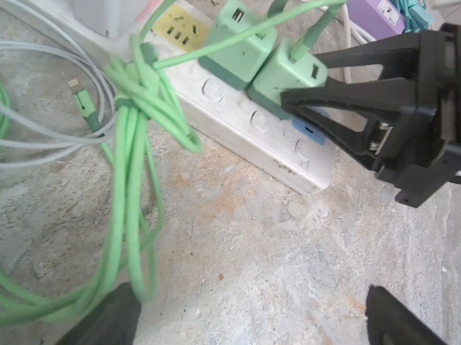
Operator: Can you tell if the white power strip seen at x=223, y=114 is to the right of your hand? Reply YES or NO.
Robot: NO
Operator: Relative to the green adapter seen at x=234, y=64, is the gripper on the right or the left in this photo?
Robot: Right
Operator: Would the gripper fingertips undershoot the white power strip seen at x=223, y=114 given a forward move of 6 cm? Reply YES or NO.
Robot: YES
